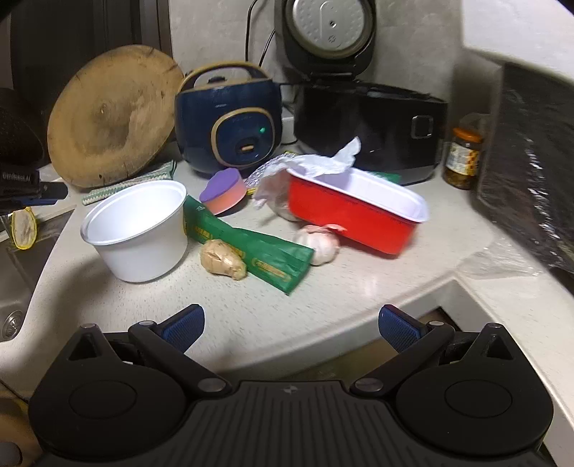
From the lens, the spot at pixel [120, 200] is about 31 centimeters away.
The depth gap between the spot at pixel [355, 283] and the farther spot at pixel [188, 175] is 25 centimeters.
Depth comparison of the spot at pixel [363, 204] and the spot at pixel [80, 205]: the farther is the spot at pixel [80, 205].
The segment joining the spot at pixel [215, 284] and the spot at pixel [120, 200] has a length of 18 centimeters.
